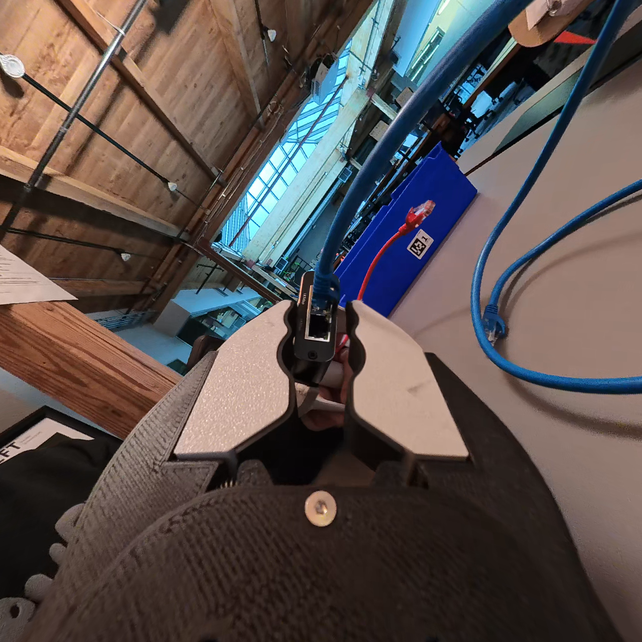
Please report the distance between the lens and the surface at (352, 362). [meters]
0.106
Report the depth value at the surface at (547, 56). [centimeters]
185.7
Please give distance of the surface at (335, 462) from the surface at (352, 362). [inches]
9.2
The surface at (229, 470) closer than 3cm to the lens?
No.
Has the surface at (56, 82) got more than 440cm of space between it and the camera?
No.
